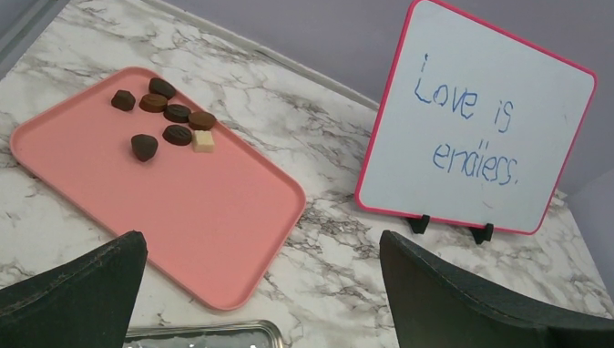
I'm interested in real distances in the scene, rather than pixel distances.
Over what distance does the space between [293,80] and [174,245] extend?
0.40 meters

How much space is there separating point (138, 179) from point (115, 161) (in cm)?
3.4

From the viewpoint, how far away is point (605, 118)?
2.765 ft

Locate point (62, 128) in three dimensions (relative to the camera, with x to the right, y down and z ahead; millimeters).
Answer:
(-280, -52, 433)

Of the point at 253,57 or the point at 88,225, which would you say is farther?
the point at 253,57

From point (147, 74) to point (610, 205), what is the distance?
100.8cm

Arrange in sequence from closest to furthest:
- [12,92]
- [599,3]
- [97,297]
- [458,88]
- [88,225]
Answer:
[97,297]
[88,225]
[12,92]
[458,88]
[599,3]

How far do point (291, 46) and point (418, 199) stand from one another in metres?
0.36

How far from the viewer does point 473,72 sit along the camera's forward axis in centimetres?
59.8

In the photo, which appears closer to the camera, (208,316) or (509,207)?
(208,316)

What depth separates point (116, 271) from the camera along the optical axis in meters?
0.12

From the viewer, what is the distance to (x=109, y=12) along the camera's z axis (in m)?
0.58

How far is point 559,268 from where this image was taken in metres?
0.79

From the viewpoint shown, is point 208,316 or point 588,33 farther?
point 588,33

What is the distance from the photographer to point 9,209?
35.8 cm

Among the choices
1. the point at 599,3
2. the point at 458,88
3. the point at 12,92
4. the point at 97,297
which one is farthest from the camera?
the point at 599,3

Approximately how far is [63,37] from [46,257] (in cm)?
31.6

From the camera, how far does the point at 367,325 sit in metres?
0.49

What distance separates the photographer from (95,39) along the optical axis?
0.54 meters

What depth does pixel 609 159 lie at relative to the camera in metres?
0.93

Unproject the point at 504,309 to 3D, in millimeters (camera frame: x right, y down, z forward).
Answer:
(38, 26, 77)

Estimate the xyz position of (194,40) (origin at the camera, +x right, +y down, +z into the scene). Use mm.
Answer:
(-185, -218, 641)

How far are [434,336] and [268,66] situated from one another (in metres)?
0.65
